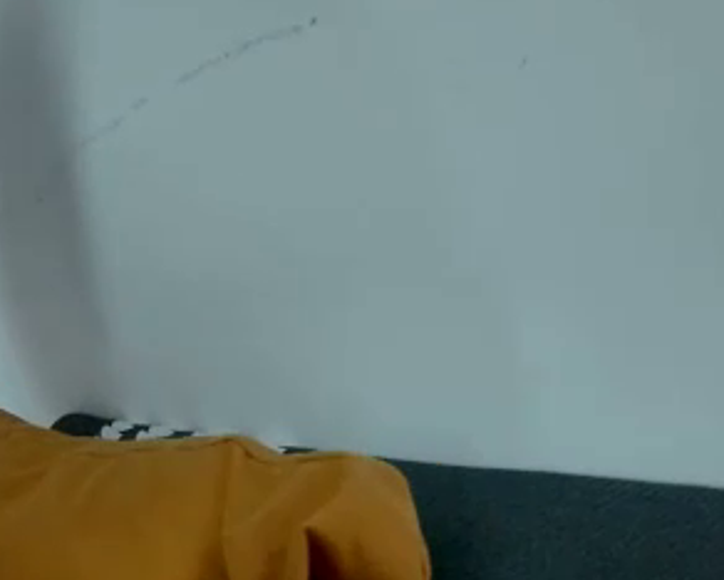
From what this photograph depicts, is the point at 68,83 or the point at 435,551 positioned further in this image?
the point at 68,83

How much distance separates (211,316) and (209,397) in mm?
82

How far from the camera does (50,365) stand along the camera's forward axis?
0.385 metres

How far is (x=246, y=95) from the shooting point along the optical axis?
0.226 metres

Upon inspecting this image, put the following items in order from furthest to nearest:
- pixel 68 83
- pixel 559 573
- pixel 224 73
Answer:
pixel 68 83
pixel 224 73
pixel 559 573

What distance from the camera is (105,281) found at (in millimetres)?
309

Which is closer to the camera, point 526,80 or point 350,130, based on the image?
point 526,80

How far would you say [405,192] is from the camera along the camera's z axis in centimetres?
21.6

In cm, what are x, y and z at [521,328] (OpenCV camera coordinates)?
(9.1, 1.9, 21.4)

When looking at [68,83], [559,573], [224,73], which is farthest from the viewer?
[68,83]

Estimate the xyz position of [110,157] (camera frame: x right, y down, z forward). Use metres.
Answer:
(-0.198, -0.121, 0.271)

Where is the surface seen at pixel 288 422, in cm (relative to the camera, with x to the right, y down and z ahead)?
(-5.7, 10.5, 28.3)

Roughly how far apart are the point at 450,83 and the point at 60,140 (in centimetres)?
32.4

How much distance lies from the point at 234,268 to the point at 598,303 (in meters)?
0.228

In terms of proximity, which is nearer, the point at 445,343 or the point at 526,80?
the point at 526,80

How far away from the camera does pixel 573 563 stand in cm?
18.2

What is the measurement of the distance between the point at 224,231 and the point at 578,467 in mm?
286

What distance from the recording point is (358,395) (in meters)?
0.257

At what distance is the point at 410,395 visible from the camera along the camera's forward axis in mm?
245

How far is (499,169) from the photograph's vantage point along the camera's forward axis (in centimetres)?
19.9

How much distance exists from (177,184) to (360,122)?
0.139m

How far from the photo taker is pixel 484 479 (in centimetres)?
22.6

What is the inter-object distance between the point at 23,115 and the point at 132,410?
1.110ft
